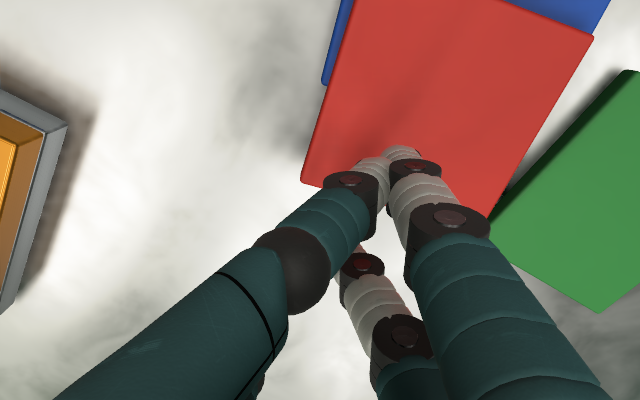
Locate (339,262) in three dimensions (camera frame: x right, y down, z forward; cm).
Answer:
(0.5, 1.4, 8.2)

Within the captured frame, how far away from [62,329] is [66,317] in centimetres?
1.3

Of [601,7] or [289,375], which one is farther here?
[289,375]

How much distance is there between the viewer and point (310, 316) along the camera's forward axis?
9.52 inches

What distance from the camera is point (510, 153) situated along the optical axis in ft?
0.56

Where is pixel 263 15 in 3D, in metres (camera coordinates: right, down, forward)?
(-0.025, -0.083, 0.159)

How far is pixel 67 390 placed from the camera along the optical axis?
45 mm

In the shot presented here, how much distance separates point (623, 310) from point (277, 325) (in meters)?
0.29

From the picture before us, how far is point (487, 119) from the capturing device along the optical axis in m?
0.16

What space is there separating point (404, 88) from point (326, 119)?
36mm

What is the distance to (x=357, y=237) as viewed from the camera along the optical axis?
0.296 ft

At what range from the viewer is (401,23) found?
0.470 feet

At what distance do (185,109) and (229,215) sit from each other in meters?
0.06

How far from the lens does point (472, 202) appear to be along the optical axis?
0.18 meters

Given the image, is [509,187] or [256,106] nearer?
[256,106]

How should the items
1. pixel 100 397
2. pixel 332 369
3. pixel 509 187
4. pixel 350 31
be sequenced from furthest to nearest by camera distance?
1. pixel 332 369
2. pixel 509 187
3. pixel 350 31
4. pixel 100 397

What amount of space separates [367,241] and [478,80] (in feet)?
0.35

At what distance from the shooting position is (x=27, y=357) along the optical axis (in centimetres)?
25.7

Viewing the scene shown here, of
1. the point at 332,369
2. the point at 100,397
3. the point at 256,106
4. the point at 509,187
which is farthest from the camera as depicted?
the point at 332,369

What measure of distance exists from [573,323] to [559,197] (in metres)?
0.11

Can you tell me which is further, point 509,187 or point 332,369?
point 332,369

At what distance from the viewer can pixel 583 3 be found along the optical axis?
15.0cm

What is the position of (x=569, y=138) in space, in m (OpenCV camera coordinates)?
(0.125, -0.031, 0.179)
